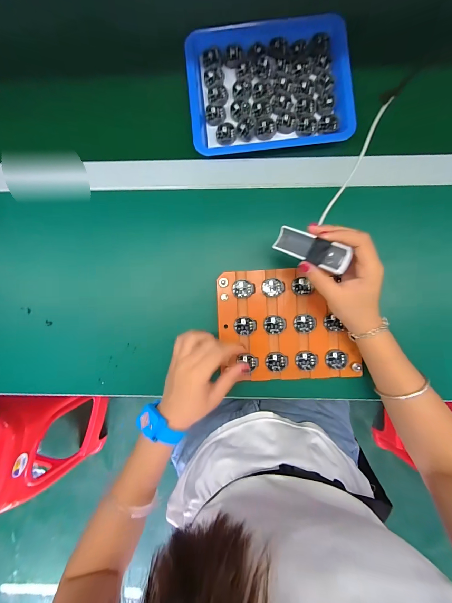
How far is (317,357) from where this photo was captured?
37.0 centimetres

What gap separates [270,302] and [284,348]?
66 mm

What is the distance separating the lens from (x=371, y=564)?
0.637ft

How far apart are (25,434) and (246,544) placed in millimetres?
727

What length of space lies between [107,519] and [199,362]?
203 mm

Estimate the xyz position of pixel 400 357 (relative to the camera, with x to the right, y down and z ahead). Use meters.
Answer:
(0.202, 0.066, 0.318)

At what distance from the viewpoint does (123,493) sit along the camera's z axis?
1.021 ft

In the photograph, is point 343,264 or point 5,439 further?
point 5,439

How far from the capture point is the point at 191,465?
434 mm

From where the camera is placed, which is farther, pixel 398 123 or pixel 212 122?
pixel 398 123

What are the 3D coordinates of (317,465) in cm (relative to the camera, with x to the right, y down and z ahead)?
(12.5, 22.3, 37.4)

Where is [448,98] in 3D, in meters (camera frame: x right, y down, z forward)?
(1.125, -1.021, 1.398)

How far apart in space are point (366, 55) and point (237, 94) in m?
1.452

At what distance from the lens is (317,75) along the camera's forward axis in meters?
0.388

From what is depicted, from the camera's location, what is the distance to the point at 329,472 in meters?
0.372

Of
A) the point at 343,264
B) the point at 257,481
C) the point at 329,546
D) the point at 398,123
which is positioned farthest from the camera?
the point at 398,123

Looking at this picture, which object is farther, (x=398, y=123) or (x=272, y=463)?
(x=398, y=123)

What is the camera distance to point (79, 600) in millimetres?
279

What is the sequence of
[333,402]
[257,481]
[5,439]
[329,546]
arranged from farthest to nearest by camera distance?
1. [5,439]
2. [333,402]
3. [257,481]
4. [329,546]

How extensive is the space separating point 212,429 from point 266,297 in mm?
241

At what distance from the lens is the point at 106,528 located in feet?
1.007

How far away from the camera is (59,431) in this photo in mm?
1079

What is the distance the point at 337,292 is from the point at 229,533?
0.243 meters
